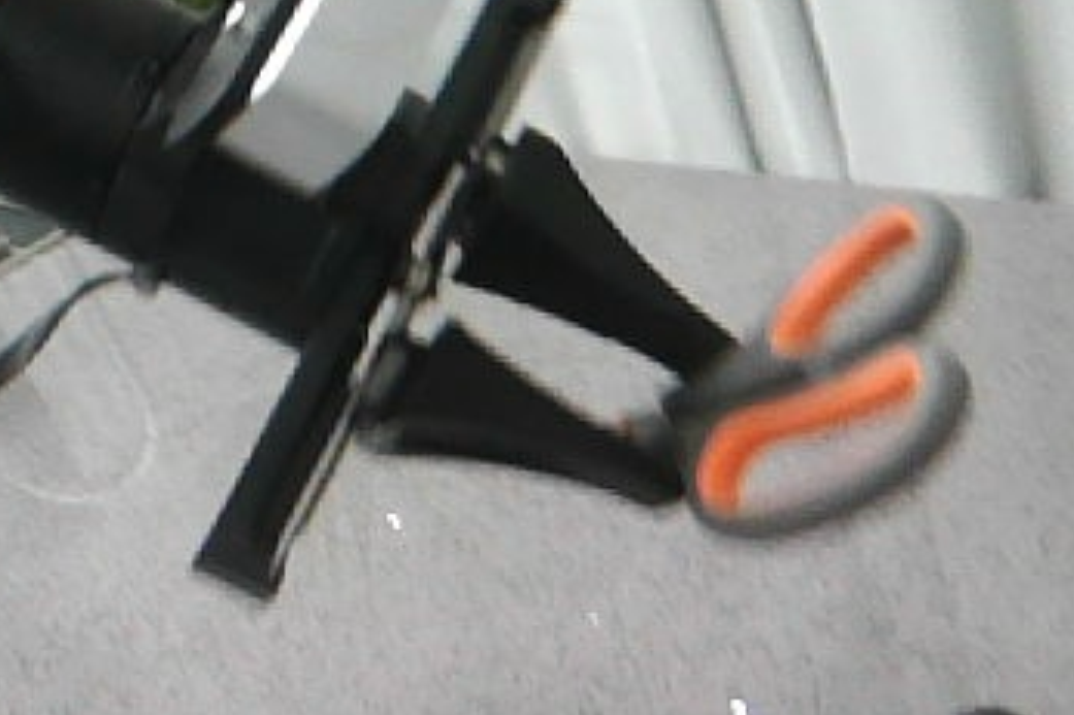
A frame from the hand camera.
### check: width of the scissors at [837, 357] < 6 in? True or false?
True

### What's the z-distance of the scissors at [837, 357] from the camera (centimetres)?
32.4

